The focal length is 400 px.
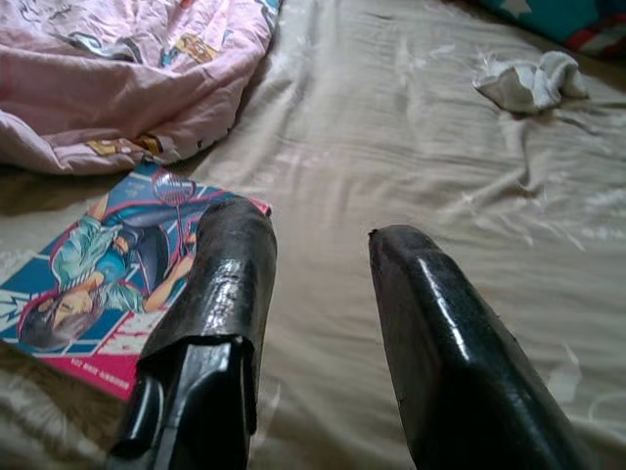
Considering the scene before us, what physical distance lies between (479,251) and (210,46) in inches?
19.04

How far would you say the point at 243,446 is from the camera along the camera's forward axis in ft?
0.22

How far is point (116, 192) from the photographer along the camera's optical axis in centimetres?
38.9

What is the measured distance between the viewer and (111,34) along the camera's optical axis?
1.872 ft

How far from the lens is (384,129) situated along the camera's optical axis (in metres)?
0.54

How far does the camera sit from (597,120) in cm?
60.6

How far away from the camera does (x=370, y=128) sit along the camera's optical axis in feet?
1.75

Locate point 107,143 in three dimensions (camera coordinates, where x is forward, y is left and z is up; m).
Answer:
(0.415, 0.215, 0.093)

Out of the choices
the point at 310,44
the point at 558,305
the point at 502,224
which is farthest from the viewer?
the point at 310,44

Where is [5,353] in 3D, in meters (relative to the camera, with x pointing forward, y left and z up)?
(0.288, 0.224, -0.091)

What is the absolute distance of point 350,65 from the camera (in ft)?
2.12

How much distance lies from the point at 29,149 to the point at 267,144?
0.805 feet

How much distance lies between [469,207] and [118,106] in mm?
410

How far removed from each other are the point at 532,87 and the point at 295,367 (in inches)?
23.00

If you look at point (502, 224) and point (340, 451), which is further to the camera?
point (502, 224)

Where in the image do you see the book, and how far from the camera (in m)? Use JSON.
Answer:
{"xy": [116, 273], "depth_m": 0.332}

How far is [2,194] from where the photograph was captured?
0.39m

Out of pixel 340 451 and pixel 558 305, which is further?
pixel 558 305
